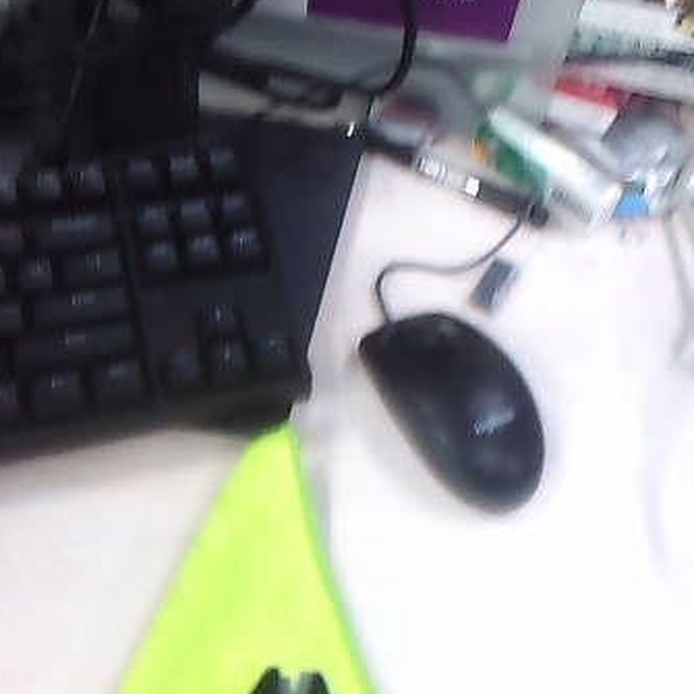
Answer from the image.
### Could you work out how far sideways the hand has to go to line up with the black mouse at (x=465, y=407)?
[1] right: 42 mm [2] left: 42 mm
1

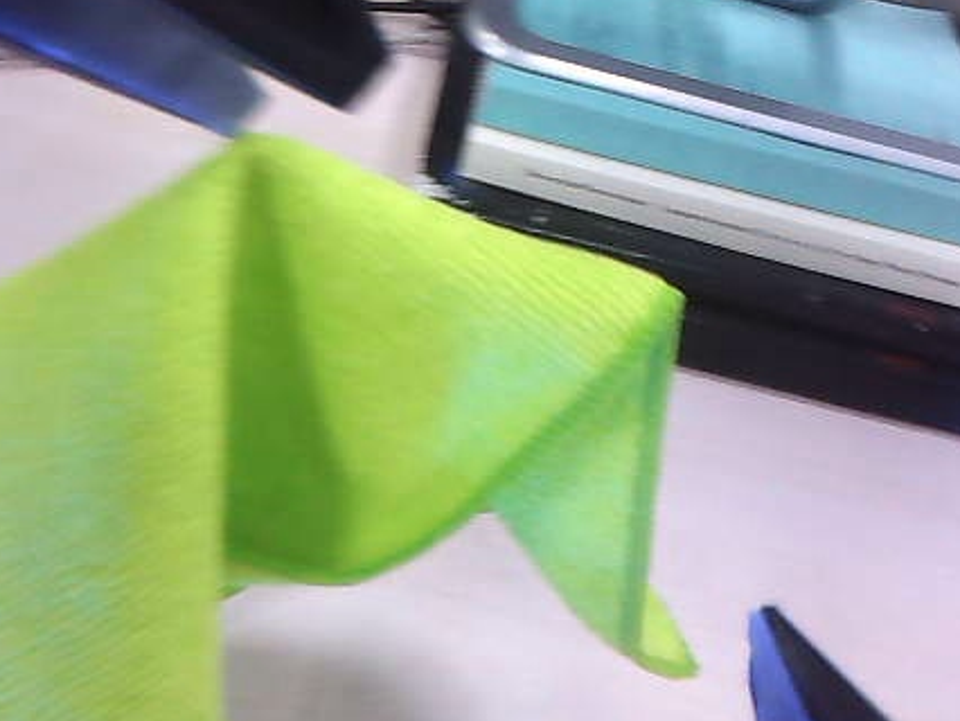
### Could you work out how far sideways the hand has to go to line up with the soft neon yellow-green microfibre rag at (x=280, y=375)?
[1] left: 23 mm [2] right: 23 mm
1

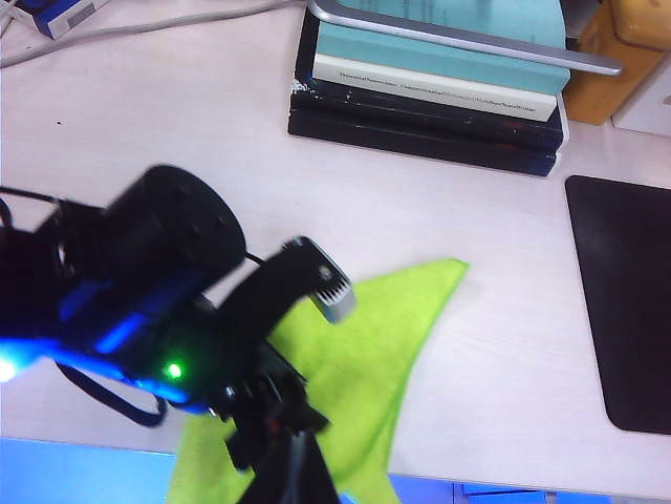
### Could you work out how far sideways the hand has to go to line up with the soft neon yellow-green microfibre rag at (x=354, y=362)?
right: 15 mm

